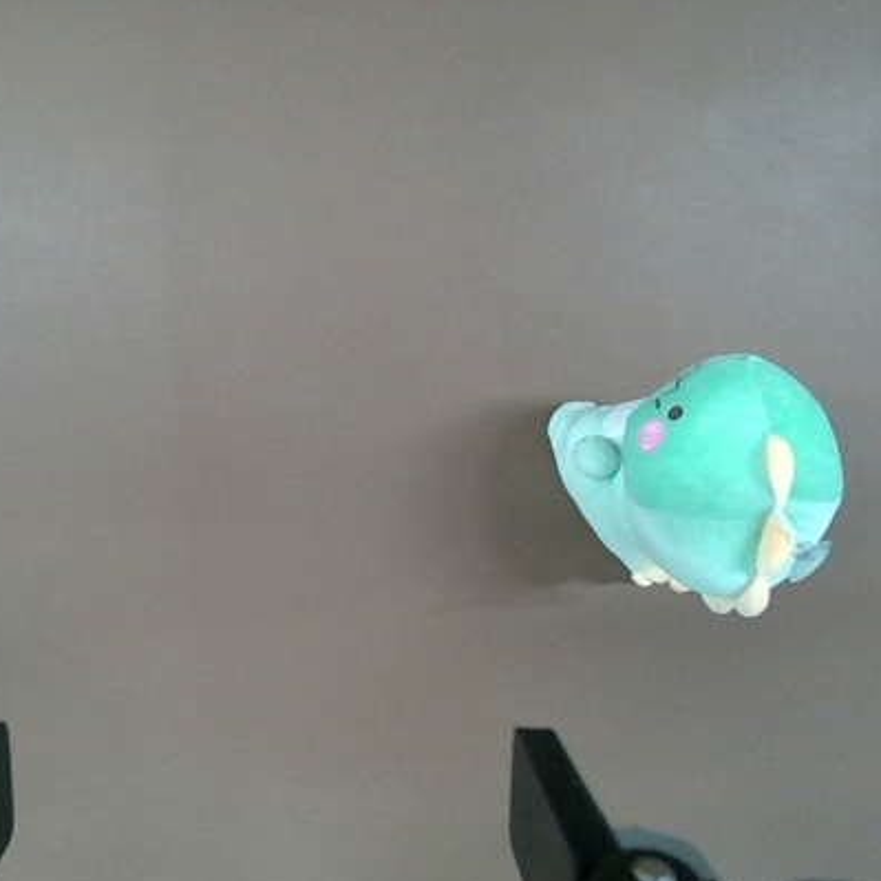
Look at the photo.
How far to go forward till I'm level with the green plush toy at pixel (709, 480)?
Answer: 25.0 centimeters
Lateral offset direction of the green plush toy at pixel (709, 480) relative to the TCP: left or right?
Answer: right
